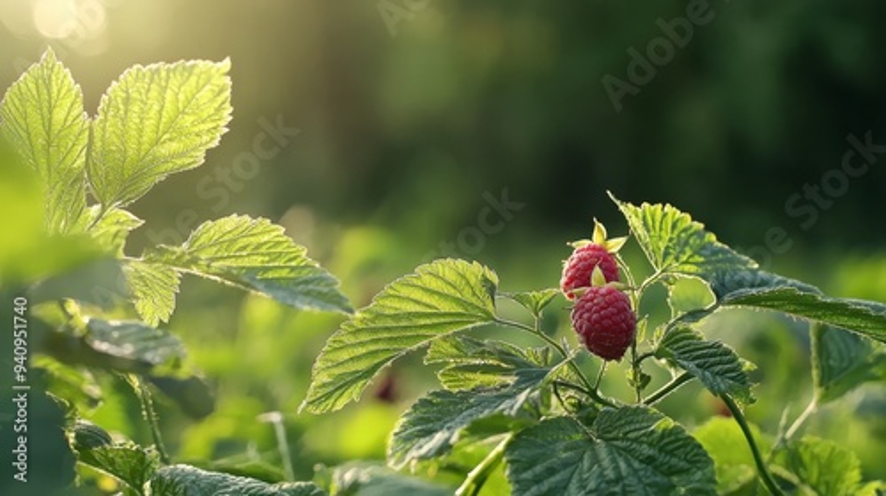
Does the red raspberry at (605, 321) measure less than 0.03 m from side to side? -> yes
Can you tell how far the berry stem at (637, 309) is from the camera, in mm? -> Depth: 640 mm.
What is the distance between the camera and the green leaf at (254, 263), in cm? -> Looks like 60.9 cm.
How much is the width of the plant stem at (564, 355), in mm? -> It's about 2 mm across.
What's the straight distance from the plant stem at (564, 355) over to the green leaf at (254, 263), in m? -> About 0.093 m.
